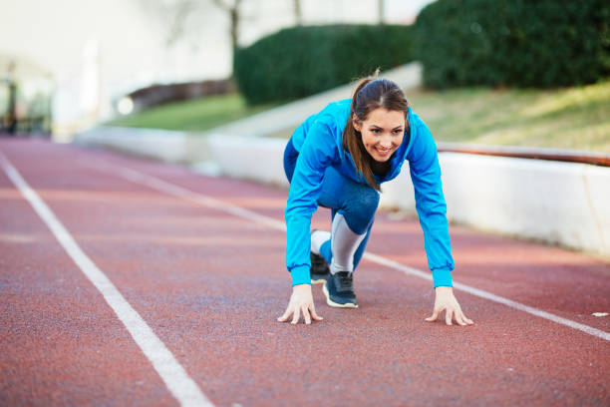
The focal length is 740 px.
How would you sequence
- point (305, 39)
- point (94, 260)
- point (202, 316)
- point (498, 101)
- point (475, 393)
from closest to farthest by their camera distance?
point (475, 393)
point (202, 316)
point (94, 260)
point (498, 101)
point (305, 39)

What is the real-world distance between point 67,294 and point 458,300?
305 cm

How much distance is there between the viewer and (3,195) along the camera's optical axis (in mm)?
12805

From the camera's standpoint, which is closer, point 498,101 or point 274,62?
point 498,101

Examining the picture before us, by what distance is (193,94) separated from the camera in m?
44.1

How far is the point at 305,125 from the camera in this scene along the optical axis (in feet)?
16.7

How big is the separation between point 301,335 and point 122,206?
767 cm

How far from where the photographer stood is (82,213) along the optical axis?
10633 millimetres

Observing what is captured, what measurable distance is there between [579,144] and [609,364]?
7.20m

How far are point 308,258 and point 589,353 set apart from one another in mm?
1766

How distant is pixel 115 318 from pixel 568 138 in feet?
28.0

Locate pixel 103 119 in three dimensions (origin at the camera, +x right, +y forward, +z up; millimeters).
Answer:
(-13785, 50375, 5752)

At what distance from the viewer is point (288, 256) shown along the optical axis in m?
4.54

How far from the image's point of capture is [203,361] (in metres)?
4.05

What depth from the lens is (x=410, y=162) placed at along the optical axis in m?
4.57

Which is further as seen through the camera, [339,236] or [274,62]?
[274,62]

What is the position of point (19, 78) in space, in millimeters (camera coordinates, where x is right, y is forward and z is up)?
(-19661, 50781, 8612)

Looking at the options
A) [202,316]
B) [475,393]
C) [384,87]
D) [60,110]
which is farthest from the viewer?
[60,110]

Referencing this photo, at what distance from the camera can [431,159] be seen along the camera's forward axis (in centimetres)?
454

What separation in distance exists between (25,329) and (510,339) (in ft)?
10.0

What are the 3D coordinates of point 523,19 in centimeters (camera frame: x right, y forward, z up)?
(446, 1504, 375)

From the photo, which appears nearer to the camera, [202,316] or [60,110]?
[202,316]

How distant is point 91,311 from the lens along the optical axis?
515 cm
